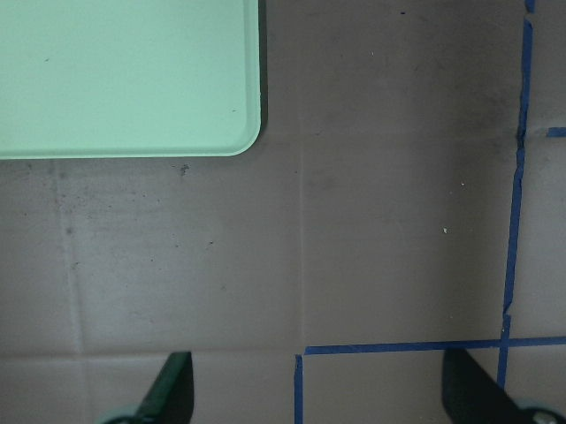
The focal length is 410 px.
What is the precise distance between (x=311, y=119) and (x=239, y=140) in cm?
7.7

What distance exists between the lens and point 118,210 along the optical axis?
0.43m

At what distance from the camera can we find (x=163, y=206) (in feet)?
1.42

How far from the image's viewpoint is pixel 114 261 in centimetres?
44.0

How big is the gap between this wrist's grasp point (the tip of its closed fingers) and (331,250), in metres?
0.29

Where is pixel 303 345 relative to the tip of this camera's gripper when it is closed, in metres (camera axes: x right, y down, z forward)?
(0.010, 0.093, 0.302)

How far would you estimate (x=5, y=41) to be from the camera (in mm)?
395

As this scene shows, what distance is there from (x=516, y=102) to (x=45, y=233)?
0.51 m

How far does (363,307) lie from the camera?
457mm

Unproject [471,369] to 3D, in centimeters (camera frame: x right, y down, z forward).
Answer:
(5.8, 4.9, 12.6)

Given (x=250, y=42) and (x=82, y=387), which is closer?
(x=250, y=42)

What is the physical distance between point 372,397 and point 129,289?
0.30 meters

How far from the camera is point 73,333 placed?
0.45 metres

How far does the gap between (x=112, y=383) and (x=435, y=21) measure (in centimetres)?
51.9

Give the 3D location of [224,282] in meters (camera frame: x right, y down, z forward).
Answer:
(-0.066, 0.076, 0.447)

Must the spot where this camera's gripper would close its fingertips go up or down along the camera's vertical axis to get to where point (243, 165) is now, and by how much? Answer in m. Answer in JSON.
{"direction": "up", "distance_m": 0.106}

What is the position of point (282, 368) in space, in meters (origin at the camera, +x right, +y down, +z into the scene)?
(-0.003, 0.178, 0.466)

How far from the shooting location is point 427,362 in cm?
47.0

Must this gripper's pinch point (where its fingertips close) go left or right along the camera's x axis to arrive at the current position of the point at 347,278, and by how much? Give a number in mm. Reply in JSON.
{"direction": "right", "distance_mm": 56}

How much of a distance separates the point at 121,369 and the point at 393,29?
46.5 cm

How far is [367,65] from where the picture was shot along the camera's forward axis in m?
0.41

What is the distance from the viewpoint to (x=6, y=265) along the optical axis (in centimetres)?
43.8

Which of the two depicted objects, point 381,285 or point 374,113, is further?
point 381,285

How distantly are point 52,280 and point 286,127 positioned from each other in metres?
0.30
